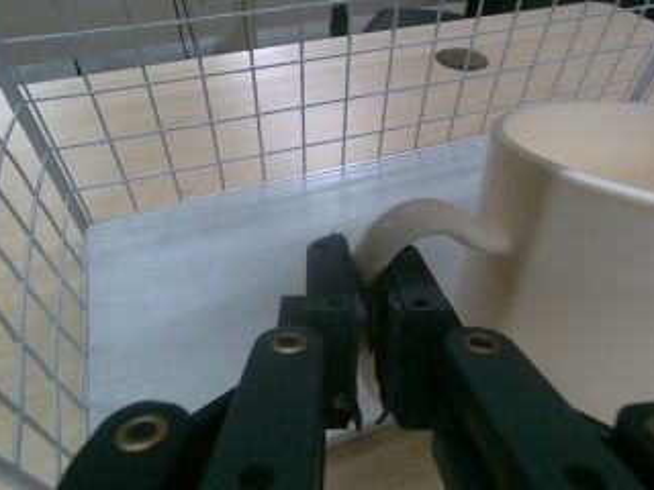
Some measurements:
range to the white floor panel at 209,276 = 0.219 m
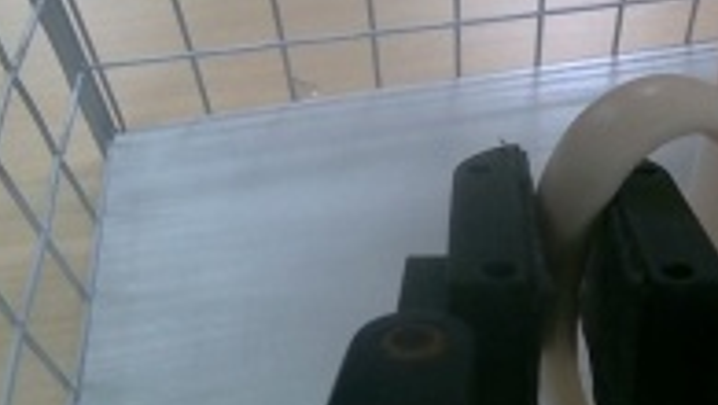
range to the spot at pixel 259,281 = 0.201 m
